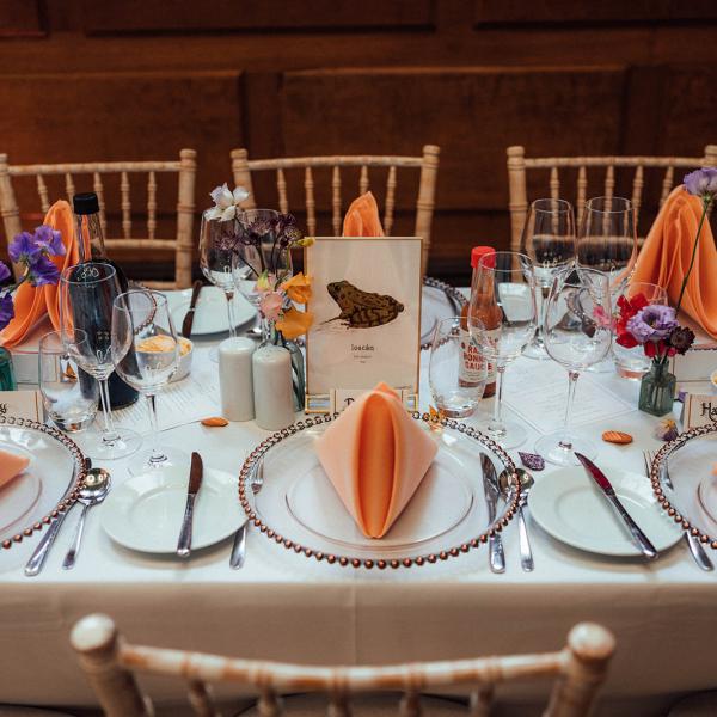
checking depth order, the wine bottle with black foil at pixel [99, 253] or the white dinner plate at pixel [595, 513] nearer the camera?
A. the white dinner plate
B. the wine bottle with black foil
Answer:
A
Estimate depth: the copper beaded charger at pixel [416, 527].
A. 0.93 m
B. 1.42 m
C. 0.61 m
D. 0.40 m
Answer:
B
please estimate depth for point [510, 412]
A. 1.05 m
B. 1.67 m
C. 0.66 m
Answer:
B
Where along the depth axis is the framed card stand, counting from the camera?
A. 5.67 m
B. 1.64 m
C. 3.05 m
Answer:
B
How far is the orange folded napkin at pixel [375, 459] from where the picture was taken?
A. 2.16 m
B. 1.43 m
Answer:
B
